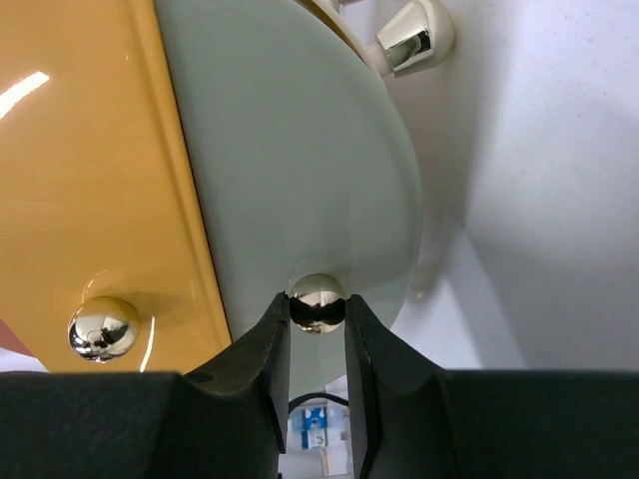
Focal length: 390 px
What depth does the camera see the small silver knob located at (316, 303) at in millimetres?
143 mm

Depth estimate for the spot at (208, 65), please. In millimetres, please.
98 mm

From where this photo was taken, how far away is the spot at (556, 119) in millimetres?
104 mm

